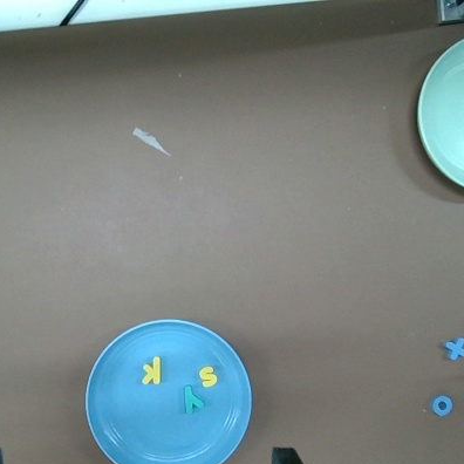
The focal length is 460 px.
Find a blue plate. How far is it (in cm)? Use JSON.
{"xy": [170, 415], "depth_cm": 55.8}
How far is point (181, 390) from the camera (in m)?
0.559
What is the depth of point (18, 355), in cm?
55.8
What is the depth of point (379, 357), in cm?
57.2
